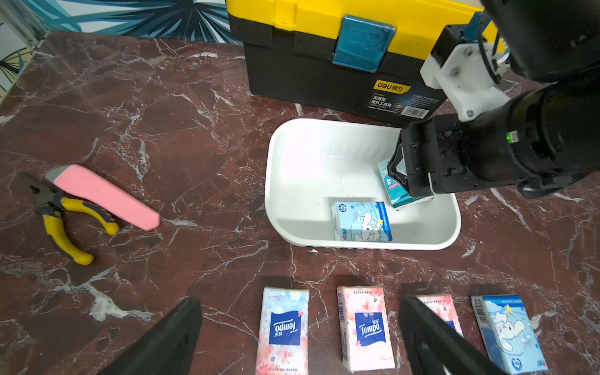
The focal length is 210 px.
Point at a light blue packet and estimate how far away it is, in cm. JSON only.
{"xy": [362, 221], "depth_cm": 27.9}
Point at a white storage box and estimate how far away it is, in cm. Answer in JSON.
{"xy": [302, 162], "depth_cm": 33.9}
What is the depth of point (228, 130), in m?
0.35
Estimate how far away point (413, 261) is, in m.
0.30
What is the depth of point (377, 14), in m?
0.25
